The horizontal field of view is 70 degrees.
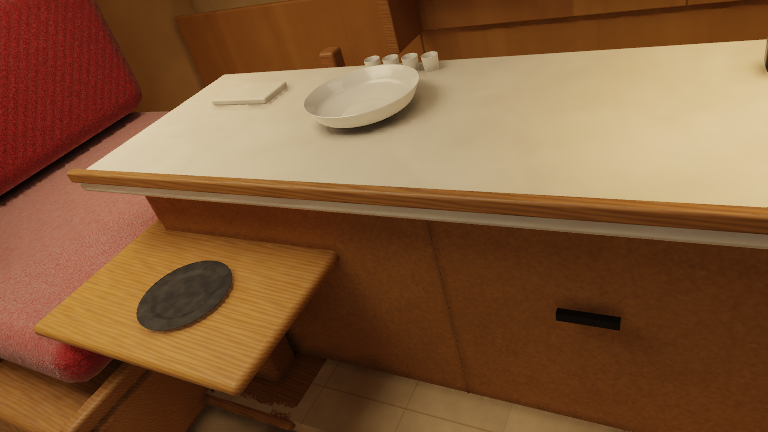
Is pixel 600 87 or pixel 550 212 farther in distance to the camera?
pixel 600 87

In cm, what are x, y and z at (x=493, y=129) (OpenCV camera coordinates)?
(34.4, -27.2, 172.9)

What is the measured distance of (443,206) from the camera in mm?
1457

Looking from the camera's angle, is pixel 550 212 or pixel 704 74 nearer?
pixel 550 212

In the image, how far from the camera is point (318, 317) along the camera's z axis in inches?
92.64

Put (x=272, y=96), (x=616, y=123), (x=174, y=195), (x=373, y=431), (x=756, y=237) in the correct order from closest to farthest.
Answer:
(x=756, y=237) < (x=616, y=123) < (x=174, y=195) < (x=373, y=431) < (x=272, y=96)

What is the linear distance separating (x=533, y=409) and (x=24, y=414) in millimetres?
2025

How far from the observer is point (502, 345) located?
6.365 feet

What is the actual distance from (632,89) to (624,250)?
0.563 metres

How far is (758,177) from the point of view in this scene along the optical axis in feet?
4.102

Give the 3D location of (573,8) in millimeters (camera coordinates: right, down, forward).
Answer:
(1130, -1238, 3284)

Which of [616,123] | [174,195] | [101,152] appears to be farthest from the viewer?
[101,152]

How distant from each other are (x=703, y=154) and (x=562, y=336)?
716 millimetres

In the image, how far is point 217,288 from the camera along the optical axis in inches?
78.36

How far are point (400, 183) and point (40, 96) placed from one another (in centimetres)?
275.1

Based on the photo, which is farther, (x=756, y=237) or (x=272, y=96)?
(x=272, y=96)

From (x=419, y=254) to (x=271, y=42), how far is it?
3.250m

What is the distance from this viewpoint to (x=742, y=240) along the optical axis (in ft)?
3.861

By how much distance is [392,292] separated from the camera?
2.026 meters

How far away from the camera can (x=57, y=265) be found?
248.9 centimetres

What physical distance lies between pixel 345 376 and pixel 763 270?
64.85 inches

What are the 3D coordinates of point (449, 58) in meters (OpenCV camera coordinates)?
(0.465, -1.117, 3.905)

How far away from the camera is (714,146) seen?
1.384m
